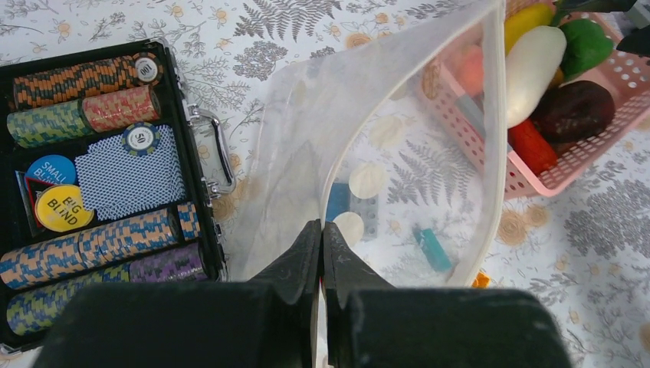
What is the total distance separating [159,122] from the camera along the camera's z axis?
37.2cm

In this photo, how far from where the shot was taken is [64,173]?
36.1 centimetres

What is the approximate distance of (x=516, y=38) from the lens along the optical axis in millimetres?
417

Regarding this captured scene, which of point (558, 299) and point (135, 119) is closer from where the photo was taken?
point (135, 119)

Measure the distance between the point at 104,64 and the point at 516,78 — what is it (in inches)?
18.59

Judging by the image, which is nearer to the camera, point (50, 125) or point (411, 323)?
point (411, 323)

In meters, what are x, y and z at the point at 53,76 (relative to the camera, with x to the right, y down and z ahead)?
(-0.298, -0.121, 0.355)

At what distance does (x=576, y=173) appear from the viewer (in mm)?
352

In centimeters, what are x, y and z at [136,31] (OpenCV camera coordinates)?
(-24.8, -20.3, 42.4)

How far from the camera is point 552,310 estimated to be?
0.401 meters

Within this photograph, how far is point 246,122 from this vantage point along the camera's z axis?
16.21 inches

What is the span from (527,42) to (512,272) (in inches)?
10.99

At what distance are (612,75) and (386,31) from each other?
0.338 m

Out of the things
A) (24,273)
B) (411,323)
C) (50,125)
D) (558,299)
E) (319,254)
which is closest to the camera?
(411,323)

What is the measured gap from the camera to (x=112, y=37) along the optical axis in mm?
418

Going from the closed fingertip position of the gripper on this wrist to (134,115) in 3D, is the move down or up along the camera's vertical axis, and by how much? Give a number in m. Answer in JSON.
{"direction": "up", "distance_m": 0.098}

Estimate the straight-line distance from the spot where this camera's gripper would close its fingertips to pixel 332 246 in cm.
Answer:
4.0

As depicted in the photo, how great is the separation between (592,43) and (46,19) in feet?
2.272

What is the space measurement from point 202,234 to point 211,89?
0.626 feet

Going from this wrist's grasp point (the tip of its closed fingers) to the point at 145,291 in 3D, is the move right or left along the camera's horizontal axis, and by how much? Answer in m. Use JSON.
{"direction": "left", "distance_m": 0.016}

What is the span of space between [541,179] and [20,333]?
0.573m

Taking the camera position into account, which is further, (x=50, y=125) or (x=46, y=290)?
(x=50, y=125)

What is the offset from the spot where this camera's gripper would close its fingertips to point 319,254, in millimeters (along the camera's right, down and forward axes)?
(0, 3, -44)

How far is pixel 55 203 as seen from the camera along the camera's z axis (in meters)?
0.341

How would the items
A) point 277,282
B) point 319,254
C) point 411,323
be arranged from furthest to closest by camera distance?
1. point 319,254
2. point 277,282
3. point 411,323

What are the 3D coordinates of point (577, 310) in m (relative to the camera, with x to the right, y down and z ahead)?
(0.311, 0.153, 0.404)

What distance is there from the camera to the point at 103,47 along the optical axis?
37.4cm
